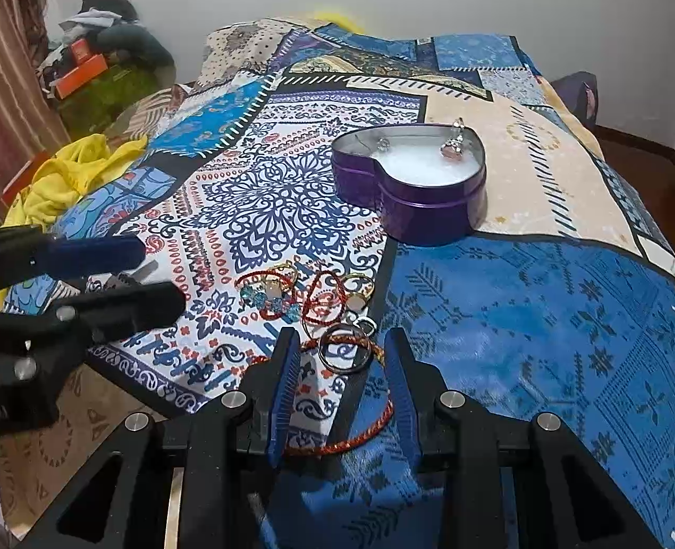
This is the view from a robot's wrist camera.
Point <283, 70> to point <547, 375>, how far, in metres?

0.398 m

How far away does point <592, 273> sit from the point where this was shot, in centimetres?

13.1 cm

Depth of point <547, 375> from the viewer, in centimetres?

10.7 cm

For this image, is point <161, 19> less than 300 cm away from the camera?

yes

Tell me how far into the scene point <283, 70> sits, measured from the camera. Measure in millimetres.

336 mm

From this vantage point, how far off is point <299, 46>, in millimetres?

525 mm

